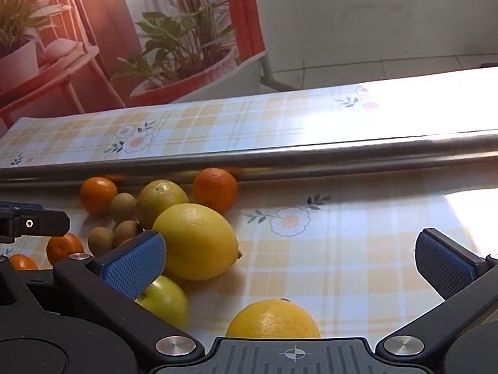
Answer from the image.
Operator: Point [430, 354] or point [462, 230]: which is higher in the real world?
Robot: Point [430, 354].
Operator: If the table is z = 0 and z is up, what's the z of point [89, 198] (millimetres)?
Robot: 25 mm.
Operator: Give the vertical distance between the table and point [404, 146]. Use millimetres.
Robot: 26 mm.
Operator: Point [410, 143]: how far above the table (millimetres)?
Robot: 27 mm.
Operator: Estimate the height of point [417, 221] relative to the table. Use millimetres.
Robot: 0 mm.
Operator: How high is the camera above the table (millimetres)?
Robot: 230 mm.
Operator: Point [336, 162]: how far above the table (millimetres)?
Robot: 19 mm.
